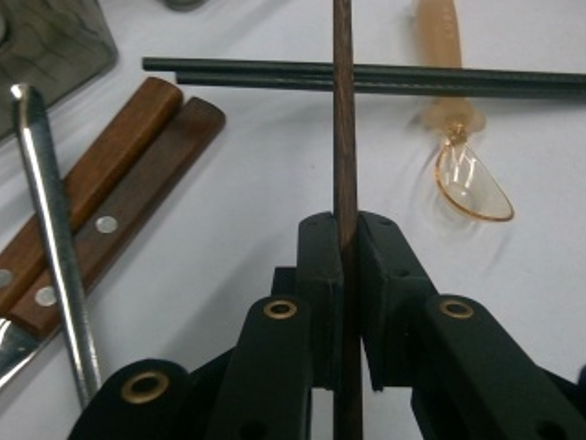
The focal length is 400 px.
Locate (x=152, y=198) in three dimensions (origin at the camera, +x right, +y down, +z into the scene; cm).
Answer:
(-4.8, -0.7, 13.8)

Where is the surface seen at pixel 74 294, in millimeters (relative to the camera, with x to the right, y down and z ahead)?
(-65, 22, 121)

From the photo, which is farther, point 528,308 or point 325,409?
point 528,308

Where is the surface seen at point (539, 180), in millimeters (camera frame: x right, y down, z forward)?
(103, -16, 161)

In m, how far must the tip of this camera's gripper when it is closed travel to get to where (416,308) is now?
0.04

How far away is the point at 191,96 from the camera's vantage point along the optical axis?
0.17m

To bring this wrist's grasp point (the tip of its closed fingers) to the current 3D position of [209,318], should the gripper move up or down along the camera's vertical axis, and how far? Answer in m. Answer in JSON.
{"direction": "down", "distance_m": 0.024}

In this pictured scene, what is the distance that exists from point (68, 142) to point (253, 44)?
3.58 inches

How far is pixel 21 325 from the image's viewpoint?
0.12m

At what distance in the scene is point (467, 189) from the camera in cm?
15.7

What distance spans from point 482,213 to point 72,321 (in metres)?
0.15

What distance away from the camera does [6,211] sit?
143 millimetres

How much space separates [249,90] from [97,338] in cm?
11.3

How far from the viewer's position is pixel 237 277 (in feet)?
0.45

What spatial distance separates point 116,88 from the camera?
0.559 feet

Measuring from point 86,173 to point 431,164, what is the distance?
0.426 feet

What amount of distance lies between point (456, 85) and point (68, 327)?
0.16 m

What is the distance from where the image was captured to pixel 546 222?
15.3 cm

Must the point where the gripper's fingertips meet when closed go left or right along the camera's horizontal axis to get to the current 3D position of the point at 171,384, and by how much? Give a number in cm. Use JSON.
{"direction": "left", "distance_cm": 3.1}

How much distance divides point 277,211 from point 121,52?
10.6 centimetres

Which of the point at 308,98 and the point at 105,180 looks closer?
the point at 105,180

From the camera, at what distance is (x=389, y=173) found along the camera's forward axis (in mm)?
159

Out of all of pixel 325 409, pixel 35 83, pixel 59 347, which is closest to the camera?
pixel 325 409

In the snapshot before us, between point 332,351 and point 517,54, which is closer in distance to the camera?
point 332,351

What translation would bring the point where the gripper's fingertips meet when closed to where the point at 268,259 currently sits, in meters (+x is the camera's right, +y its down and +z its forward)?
(-0.022, 0.006, 0.027)

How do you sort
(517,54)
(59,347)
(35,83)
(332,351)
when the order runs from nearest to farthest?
(332,351) → (59,347) → (35,83) → (517,54)

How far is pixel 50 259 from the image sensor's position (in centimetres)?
12.2
